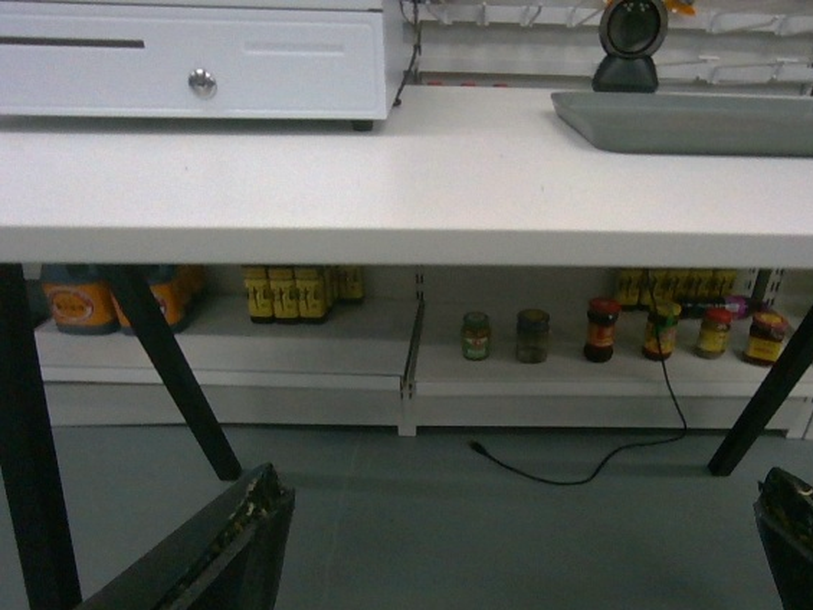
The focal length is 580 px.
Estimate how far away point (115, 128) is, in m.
0.500
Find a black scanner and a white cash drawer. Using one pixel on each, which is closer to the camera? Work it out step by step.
Black scanner: at (630, 38), depth: about 81.1 cm
White cash drawer: at (196, 65), depth: about 45.9 cm
Comparison: 45.9 < 81.1
Closer: white cash drawer
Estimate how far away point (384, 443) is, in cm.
128.2
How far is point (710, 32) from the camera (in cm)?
122.5
